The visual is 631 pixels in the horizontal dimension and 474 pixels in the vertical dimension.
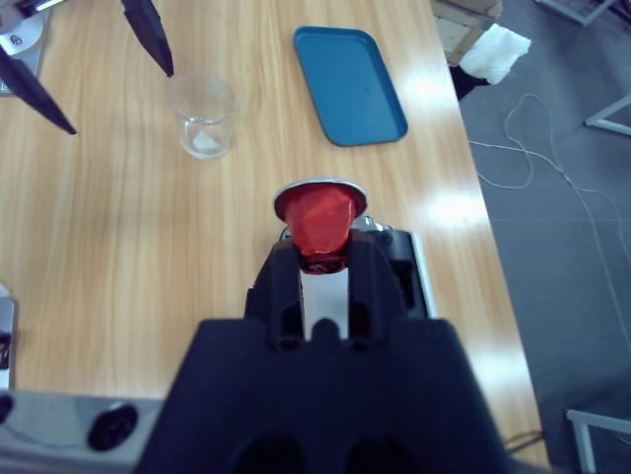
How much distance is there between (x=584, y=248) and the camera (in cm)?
178.8

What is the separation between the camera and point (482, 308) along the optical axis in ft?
1.627

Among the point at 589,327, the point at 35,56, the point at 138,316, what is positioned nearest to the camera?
the point at 138,316

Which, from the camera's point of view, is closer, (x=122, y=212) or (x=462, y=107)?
(x=122, y=212)

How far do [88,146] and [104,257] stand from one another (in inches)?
5.76

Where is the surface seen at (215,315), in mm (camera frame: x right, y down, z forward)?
(-135, 81, 364)

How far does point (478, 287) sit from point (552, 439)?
1.468 m

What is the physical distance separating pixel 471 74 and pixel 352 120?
50.69 inches

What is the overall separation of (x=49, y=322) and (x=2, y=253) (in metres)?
0.094

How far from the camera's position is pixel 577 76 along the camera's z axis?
233.0 centimetres

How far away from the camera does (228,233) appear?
394 mm

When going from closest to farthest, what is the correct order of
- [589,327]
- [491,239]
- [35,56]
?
[35,56] → [491,239] → [589,327]

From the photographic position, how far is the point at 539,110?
2019 mm

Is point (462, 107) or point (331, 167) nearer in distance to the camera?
point (331, 167)

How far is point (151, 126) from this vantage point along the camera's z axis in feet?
1.301

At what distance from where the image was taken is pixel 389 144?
0.521 metres

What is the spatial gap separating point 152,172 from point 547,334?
6.177ft

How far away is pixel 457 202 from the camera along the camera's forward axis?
0.537 m

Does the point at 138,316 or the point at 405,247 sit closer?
the point at 405,247

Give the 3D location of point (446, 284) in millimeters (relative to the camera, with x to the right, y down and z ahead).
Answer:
(202, 57, 484)

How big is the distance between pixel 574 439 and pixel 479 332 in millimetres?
1580

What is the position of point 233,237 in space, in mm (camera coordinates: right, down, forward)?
(-122, -18, 395)

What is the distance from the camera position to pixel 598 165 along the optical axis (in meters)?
2.086
